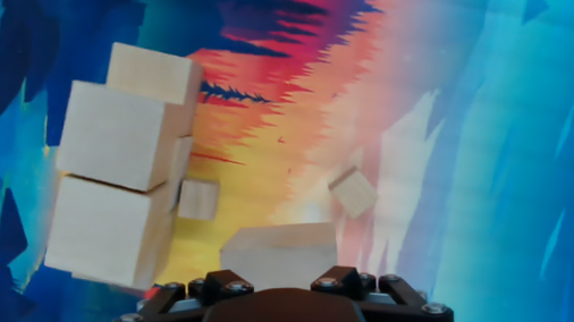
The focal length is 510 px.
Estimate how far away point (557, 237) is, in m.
0.46
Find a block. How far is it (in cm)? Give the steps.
Pixel: (111, 234)
Edge pixels: (102, 281), (120, 187)
Size in pixels = sqrt((120 - 102)^2 + (281 - 187)^2) = 96 px
Physical size: about 6.2 cm
Distance = focal length * physical size / size in pixels = 510 * 6.2 / 96 = 32.9 cm
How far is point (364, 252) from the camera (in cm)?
45.7
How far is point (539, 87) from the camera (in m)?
0.45
